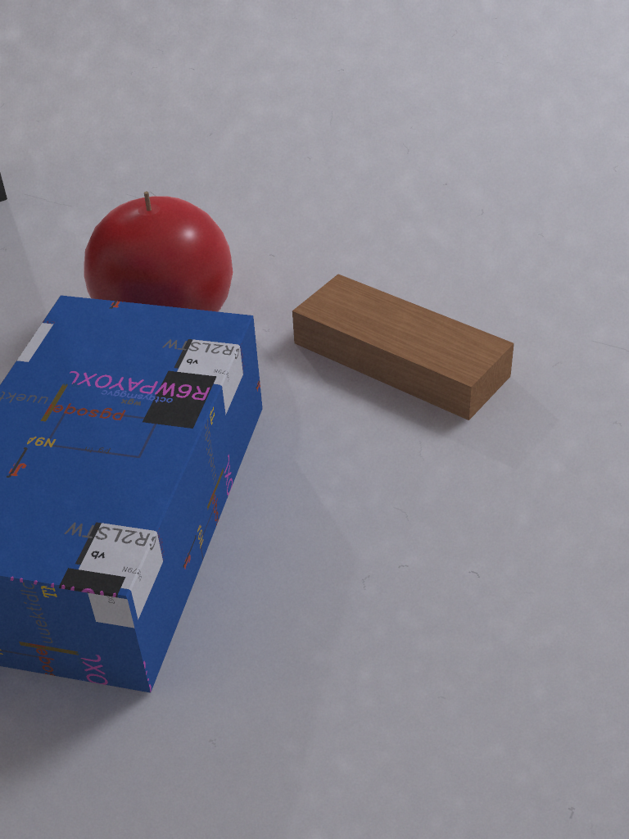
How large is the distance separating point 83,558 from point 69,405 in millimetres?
90

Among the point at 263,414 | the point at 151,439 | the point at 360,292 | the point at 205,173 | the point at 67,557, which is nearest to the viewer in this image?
the point at 67,557

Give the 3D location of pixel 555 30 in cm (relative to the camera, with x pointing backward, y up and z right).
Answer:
(-89.7, 32.0, 19.9)

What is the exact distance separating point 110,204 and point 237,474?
275 millimetres

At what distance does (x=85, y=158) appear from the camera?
77.0 centimetres

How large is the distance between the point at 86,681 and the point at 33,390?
13.1 cm

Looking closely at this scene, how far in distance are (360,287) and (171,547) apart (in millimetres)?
220

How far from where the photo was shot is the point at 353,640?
1.486 feet

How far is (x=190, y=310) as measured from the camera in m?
0.526

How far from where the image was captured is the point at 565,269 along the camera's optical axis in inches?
25.35

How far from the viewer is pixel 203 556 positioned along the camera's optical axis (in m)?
0.488

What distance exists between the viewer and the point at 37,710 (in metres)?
0.434

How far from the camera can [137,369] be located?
0.494 metres

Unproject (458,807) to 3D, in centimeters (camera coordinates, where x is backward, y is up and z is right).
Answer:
(-39.6, -14.1, 5.2)

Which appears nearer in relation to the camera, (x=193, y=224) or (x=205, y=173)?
(x=193, y=224)

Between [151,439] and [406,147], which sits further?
[406,147]

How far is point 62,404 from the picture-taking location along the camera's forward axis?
1.570ft
